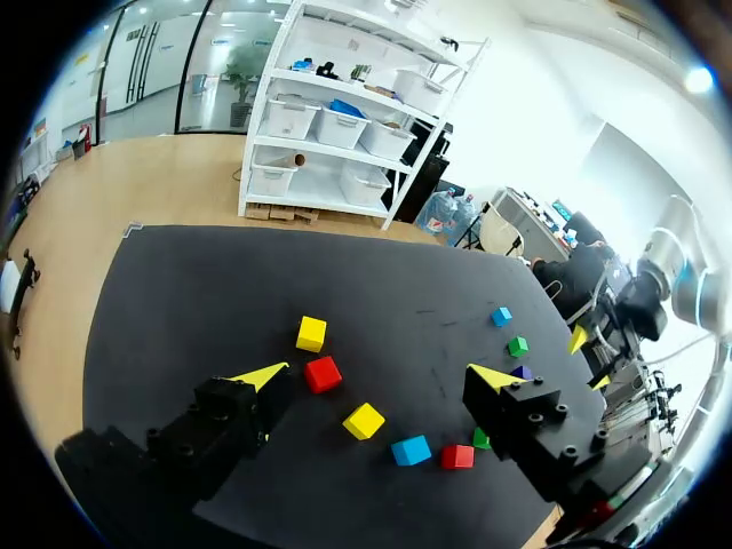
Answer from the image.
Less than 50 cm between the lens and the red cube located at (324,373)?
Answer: yep
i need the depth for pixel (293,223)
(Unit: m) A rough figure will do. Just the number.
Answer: 1.59
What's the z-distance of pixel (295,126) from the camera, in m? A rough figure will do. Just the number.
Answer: 1.10
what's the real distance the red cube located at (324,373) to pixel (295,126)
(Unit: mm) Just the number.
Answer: 1356
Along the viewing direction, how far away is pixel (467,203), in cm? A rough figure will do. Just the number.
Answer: 222
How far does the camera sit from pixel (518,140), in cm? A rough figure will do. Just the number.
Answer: 224
